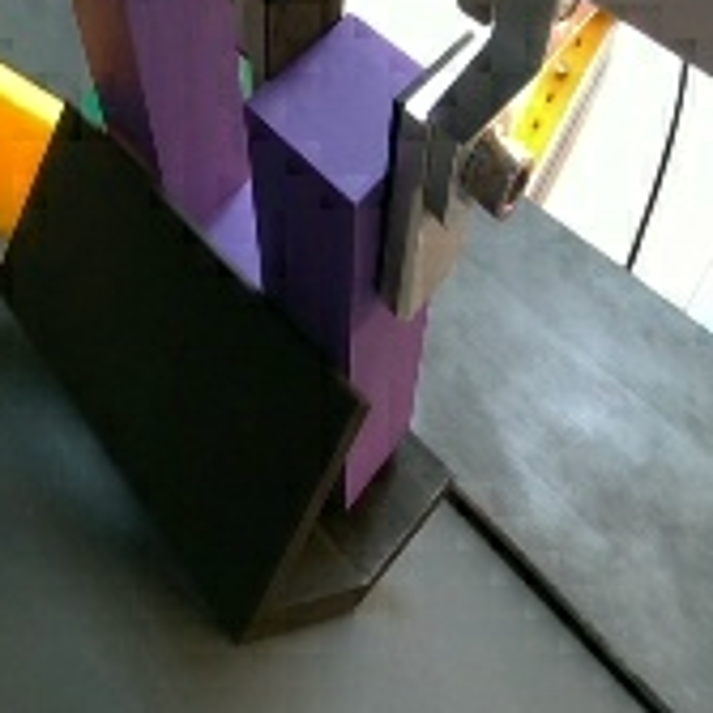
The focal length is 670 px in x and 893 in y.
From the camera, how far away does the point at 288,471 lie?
14.5 centimetres

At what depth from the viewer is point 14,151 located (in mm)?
220

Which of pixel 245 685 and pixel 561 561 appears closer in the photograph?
pixel 245 685

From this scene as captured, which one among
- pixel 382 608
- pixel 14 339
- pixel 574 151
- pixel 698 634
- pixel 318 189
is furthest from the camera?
pixel 574 151

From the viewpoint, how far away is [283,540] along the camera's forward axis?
0.14 metres

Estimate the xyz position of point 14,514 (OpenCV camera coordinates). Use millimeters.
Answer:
(-68, 24, 127)

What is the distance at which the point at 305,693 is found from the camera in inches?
5.85

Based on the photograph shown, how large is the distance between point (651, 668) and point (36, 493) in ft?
0.96

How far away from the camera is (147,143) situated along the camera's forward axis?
17.3 centimetres

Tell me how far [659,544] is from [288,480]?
0.914ft

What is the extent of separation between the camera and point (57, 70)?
478mm

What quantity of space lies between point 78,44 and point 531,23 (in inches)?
19.09

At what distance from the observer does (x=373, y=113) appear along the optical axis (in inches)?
4.96

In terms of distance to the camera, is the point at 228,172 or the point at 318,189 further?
the point at 228,172

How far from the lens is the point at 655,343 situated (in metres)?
0.43

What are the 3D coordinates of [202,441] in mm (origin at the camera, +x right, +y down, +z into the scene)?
(-36, 15, 156)

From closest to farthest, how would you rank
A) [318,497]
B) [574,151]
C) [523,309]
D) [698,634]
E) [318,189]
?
[318,189] → [318,497] → [698,634] → [523,309] → [574,151]

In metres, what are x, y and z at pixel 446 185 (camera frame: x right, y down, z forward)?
(0.015, -0.021, 0.111)

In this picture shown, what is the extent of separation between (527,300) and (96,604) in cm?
36.2

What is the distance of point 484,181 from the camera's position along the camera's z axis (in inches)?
4.37

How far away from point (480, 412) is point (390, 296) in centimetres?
27.4

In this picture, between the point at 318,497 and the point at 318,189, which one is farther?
the point at 318,497

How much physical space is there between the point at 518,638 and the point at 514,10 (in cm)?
22.0
